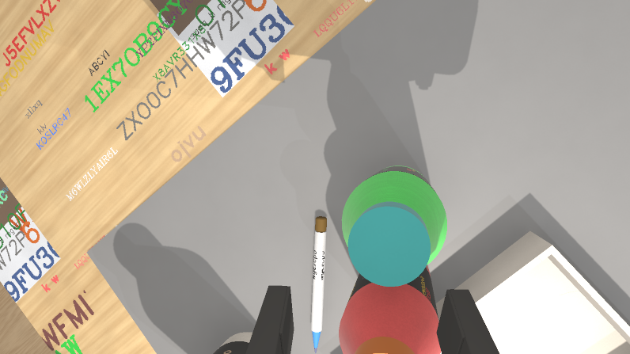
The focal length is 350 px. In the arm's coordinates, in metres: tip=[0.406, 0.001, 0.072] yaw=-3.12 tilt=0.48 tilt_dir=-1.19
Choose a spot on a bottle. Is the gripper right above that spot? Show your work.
Bottle: at (391, 329)
Spot straight below the gripper: (376, 270)
Error right in the picture ≈ 0.009 m
Error up in the picture ≈ -0.023 m
Picture right, in the arm's axes = (cos(yaw), sin(yaw)) = (cos(-3.12), sin(-3.12)) = (-1.000, -0.022)
Picture up, in the arm's axes = (-sin(yaw), cos(yaw)) = (0.022, -1.000)
Move = error right * picture right + error up * picture up = 0.009 * (-1.000, -0.022) + (-0.023) * (0.022, -1.000) = (-0.010, 0.023) m
Target = tip + move = (0.406, 0.001) + (-0.010, 0.023) = (0.396, 0.024) m
Length of the move = sqrt((-0.010)^2 + 0.023^2) = 0.025 m
Lined up (within 0.02 m)? 0.025 >= 0.02, so no
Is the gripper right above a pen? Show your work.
Pen: at (318, 278)
Spot straight below the gripper: (376, 270)
Error right in the picture ≈ -0.051 m
Error up in the picture ≈ -0.040 m
Picture right, in the arm's axes = (cos(yaw), sin(yaw)) = (cos(-3.12), sin(-3.12)) = (-1.000, -0.022)
Picture up, in the arm's axes = (-sin(yaw), cos(yaw)) = (0.022, -1.000)
Move = error right * picture right + error up * picture up = -0.051 * (-1.000, -0.022) + (-0.040) * (0.022, -1.000) = (0.050, 0.041) m
Target = tip + move = (0.406, 0.001) + (0.050, 0.041) = (0.456, 0.042) m
Length of the move = sqrt(0.050^2 + 0.041^2) = 0.065 m
Lined up (within 0.02 m)? 0.065 >= 0.02, so no
